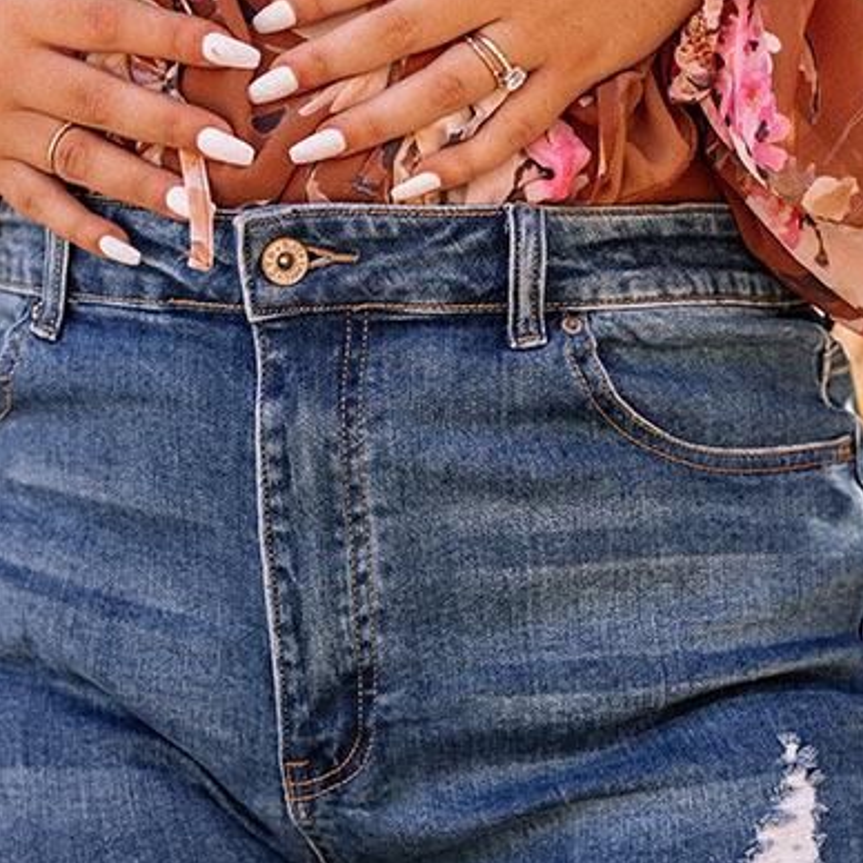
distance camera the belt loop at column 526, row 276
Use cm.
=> about 102.5 centimetres
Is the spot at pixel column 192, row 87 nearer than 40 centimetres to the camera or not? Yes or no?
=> no
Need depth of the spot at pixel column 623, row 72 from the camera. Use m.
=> about 1.051 metres
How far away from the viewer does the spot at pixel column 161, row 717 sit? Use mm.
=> about 1046 millimetres
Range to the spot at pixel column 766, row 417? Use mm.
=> about 1065 millimetres
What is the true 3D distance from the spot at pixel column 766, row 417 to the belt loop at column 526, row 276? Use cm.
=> about 11.4 centimetres
